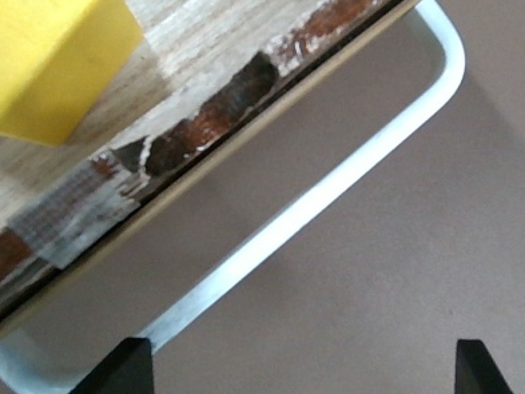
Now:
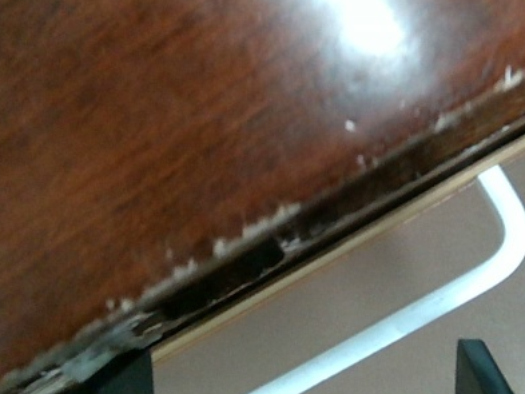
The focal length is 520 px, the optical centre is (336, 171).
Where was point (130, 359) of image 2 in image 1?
on the gripper
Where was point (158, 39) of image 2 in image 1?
out of view
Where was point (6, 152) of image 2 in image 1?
out of view
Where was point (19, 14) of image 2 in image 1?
out of view
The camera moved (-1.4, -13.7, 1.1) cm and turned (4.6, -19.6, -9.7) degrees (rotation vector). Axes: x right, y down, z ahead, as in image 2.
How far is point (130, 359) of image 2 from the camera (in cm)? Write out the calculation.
In image 1: it moves with the camera, so can't triangulate
Estimated depth: about 13.7 cm
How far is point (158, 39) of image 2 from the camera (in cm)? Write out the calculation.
In image 1: out of view, so can't triangulate
Estimated depth: about 11.8 cm
